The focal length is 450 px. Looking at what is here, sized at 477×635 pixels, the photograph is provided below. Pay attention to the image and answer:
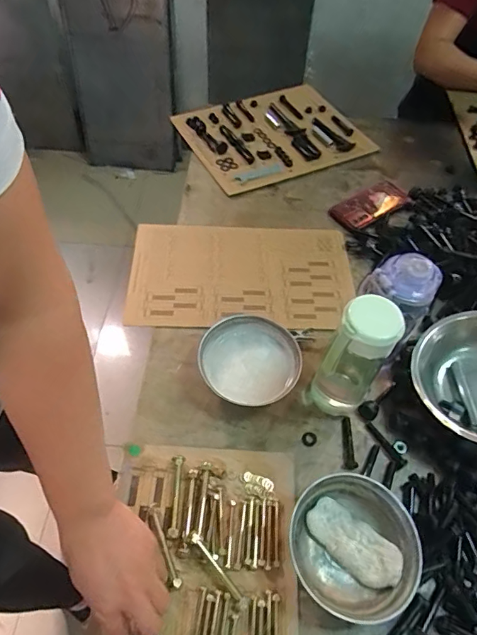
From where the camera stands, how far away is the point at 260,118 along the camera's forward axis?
1094 mm

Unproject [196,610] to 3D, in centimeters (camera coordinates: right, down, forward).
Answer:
(-4.7, 32.8, 50.0)

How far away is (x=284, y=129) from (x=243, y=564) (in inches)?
36.32

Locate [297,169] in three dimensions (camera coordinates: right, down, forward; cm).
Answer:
(12.9, -32.6, 98.5)

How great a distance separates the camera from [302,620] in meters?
0.504

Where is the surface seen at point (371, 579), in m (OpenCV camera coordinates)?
(0.153, 0.302, 0.515)

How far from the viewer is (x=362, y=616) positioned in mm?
477

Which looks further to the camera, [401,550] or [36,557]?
[36,557]

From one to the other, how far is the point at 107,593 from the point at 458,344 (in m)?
0.562

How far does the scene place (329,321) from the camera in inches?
29.45

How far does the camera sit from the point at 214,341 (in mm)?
671

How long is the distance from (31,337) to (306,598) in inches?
16.72

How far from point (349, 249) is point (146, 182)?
1467mm

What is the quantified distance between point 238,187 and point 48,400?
0.687 m

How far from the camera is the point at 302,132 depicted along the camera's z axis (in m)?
1.055

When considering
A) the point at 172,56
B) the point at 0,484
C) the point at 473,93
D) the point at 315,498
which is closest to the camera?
the point at 315,498

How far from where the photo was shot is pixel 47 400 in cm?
37.4

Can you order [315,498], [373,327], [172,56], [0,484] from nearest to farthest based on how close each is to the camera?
1. [373,327]
2. [315,498]
3. [0,484]
4. [172,56]

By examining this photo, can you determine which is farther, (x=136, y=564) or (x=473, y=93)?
(x=473, y=93)

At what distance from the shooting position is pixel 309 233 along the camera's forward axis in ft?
2.852

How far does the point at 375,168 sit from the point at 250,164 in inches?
11.11

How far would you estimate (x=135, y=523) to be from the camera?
46.6 centimetres

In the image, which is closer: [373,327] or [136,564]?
[136,564]
